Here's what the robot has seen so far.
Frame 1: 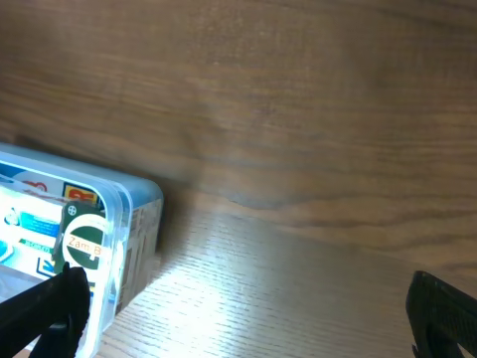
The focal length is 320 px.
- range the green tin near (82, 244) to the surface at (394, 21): 32 cm
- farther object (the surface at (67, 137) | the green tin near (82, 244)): the surface at (67, 137)
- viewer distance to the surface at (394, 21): 26 cm
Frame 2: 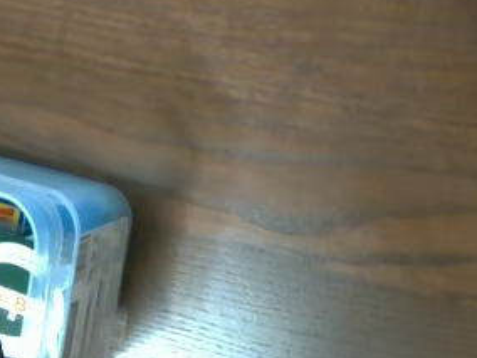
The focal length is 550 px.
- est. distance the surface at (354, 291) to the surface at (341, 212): 4 cm
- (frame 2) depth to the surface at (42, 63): 33 cm
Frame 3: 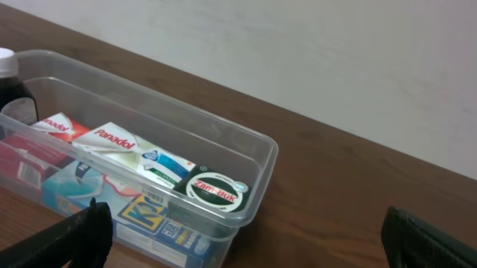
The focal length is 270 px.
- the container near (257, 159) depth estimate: 32 cm
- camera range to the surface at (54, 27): 73 cm
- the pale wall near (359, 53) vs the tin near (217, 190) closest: the tin
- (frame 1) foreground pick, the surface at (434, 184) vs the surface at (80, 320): the surface at (80, 320)
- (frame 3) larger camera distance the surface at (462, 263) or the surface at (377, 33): the surface at (377, 33)
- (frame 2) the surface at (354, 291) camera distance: 29 cm
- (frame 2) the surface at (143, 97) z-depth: 31 cm
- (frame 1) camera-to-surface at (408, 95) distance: 26 cm
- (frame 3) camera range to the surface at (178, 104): 33 cm
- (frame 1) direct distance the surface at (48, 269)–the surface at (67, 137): 13 cm
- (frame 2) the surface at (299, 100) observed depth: 29 cm
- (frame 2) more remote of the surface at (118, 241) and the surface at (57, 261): the surface at (118, 241)
